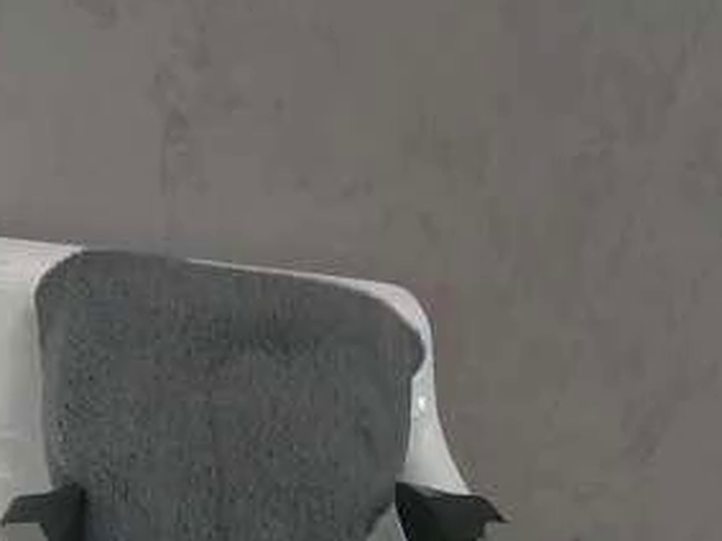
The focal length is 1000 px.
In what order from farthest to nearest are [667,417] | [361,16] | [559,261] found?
[667,417] > [559,261] > [361,16]

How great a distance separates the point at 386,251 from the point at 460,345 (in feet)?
0.159

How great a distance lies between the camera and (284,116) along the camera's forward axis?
0.297m

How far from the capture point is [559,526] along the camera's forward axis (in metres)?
0.406

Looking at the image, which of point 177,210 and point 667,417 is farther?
point 667,417

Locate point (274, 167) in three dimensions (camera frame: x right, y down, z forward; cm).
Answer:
(-2.7, -3.1, 30.2)

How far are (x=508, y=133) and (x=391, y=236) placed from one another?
0.159ft

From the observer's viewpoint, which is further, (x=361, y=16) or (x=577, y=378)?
(x=577, y=378)

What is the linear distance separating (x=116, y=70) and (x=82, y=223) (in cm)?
4.7

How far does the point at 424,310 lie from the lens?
34.2 centimetres

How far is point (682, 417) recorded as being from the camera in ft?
1.324

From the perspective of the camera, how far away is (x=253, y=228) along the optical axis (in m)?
0.308

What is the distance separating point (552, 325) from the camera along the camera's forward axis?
0.364 m

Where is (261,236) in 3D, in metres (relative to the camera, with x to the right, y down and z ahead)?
(-0.031, -0.011, 0.310)

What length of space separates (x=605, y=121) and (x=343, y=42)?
3.73 inches

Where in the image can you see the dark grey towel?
(213, 407)

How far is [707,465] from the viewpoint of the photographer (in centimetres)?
41.9

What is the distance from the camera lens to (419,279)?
33.6cm
